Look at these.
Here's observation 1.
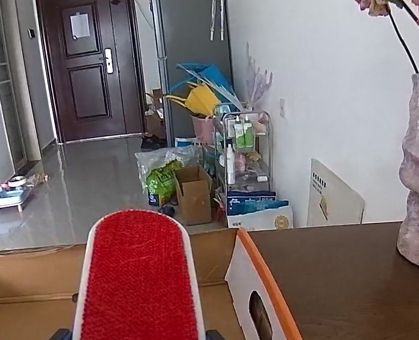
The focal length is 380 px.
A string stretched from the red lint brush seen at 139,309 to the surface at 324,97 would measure 1.31 meters.
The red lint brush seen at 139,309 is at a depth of 0.13 meters.
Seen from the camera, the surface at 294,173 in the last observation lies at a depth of 1.69 meters.
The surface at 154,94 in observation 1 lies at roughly 4.15 meters from the camera.
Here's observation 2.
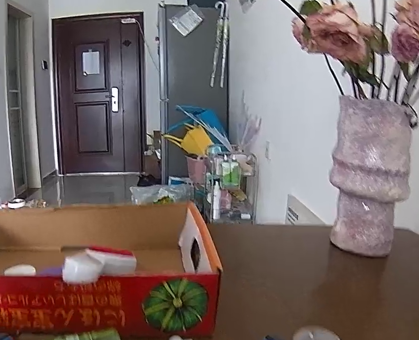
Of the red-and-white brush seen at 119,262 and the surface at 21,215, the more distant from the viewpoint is the surface at 21,215.
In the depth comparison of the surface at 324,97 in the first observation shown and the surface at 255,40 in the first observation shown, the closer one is the surface at 324,97 in the first observation shown.
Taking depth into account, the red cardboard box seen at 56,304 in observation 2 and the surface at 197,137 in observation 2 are 2.46 meters apart.
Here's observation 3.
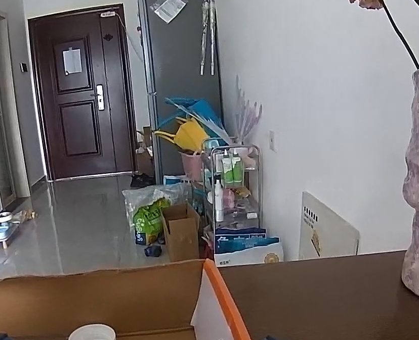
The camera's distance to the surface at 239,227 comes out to 1.92 meters.
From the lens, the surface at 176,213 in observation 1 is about 2.41 meters away.
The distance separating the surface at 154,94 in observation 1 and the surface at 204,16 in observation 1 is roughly 1.55 meters.
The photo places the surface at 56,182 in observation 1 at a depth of 3.20 meters.
